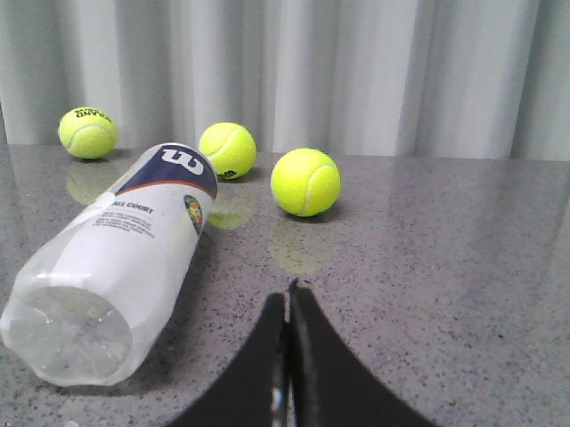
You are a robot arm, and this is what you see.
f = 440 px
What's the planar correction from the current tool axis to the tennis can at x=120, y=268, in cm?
7.9 left, then 2.9 down
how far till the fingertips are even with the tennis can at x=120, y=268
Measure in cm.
8.3
